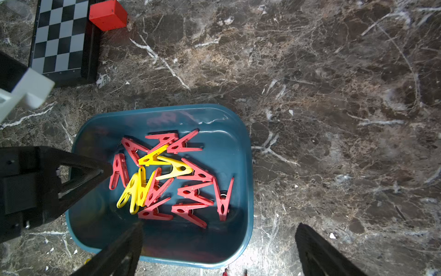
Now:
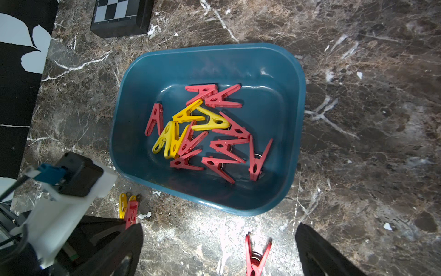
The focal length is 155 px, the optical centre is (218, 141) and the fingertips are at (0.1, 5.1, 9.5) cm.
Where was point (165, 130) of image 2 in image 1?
[130, 184]
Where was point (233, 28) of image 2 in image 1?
[182, 76]
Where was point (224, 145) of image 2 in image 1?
[191, 191]
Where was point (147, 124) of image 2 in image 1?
[111, 177]
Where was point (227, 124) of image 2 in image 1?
[190, 170]
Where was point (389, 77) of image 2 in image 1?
[312, 112]
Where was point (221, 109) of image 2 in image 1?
[183, 154]
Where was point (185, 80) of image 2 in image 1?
[144, 130]
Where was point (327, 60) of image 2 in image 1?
[265, 101]
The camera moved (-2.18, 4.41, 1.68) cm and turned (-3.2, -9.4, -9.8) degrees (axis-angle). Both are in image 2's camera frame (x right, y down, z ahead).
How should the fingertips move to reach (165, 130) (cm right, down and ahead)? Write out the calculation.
In image 1: (130, 184)
Lens distortion: small, but non-square pixels can throw off triangulation
Depth ≈ 25.7 cm
Right of the camera ≈ -8.7 cm
Down from the camera ≈ -1.7 cm
Offset = (right, down, depth) - fingertips = (-8.7, -1.7, 25.7) - (0.1, 5.1, 9.5) = (-8.8, -6.8, 16.2) cm
Between the fingers? no
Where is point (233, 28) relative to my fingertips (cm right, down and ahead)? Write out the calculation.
In image 1: (182, 76)
Lens distortion: small, but non-square pixels can throw off triangulation
Depth ≈ 24.9 cm
Right of the camera ≈ 2.5 cm
Down from the camera ≈ -16.9 cm
Offset = (right, down, depth) - fingertips = (2.5, -16.9, 24.9) - (0.1, 5.1, 9.5) = (2.4, -22.0, 15.4) cm
Between the fingers? no
